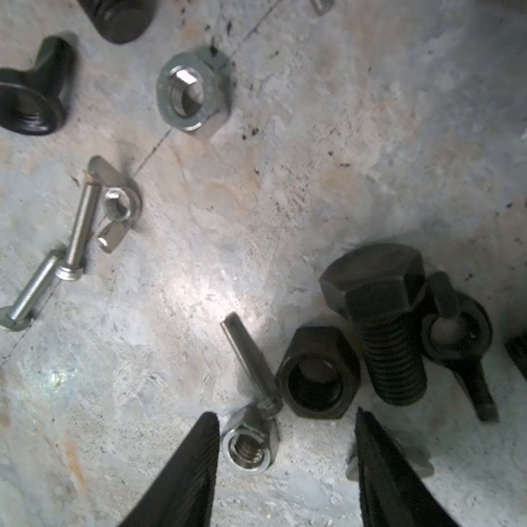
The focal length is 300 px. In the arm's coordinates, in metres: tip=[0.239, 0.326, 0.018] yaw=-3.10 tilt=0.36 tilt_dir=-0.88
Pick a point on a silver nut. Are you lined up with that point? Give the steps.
Silver nut: at (249, 449)
Going straight down, the gripper lands at: (284, 407)
Gap right in the picture: about -0.012 m
Gap up in the picture: about -0.015 m
Picture right, in the arm's axes = (cos(yaw), sin(yaw)) = (cos(-3.10), sin(-3.10)) = (-0.999, -0.042)
Picture up, in the arm's axes = (-sin(yaw), cos(yaw)) = (0.042, -0.999)
Move = gap right * picture right + gap up * picture up = -0.012 * (-0.999, -0.042) + (-0.015) * (0.042, -0.999) = (0.011, 0.015) m
Goal = tip + move = (0.239, 0.326) + (0.011, 0.015) = (0.250, 0.341) m
Distance to move = sqrt(0.011^2 + 0.015^2) = 0.019 m
Lined up (within 0.02 m)? 0.019 < 0.02, so yes
